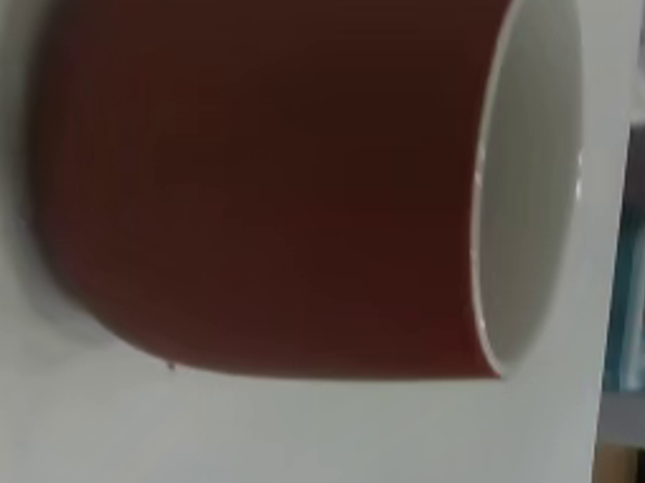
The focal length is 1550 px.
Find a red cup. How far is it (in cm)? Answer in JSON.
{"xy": [305, 110], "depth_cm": 25.6}
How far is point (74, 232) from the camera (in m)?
0.281
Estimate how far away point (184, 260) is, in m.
0.273
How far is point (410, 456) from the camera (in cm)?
53.9
